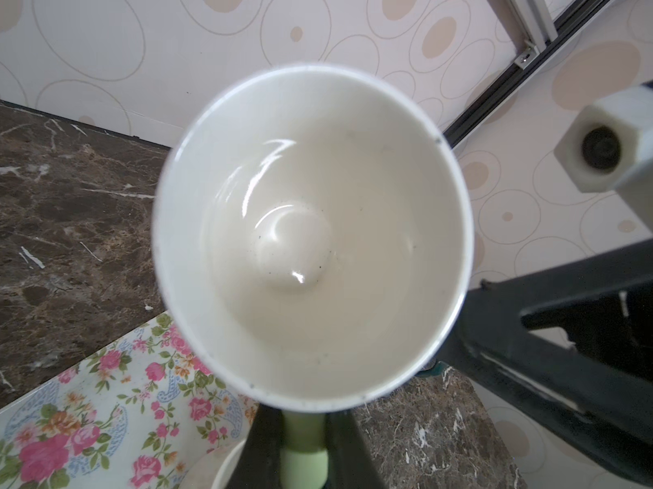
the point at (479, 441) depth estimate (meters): 0.47
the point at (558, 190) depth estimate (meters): 0.54
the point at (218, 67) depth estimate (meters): 0.38
